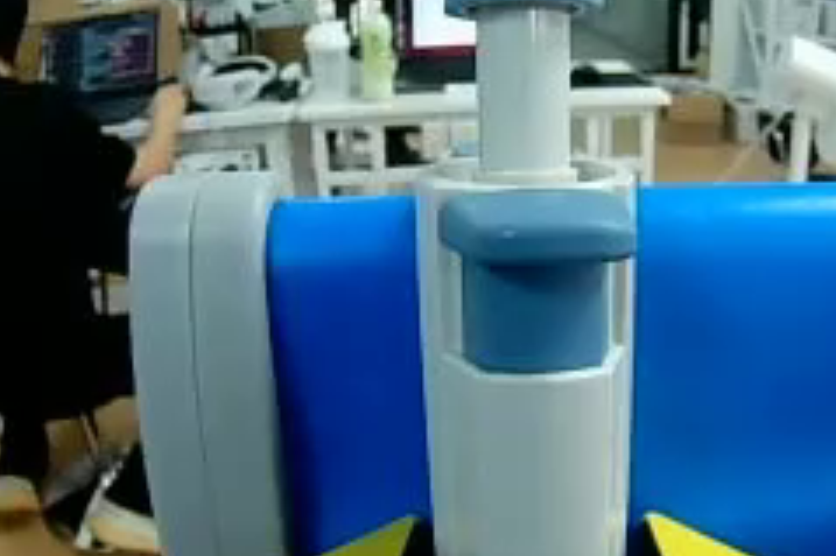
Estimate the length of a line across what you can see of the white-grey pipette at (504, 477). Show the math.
Real size ≈ 2.2 cm
Opposite edges: (431, 477), (627, 477)
Size in pixels = 627 − 431 = 196 px
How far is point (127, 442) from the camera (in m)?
1.614
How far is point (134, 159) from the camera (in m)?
1.185
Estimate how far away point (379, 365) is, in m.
0.103
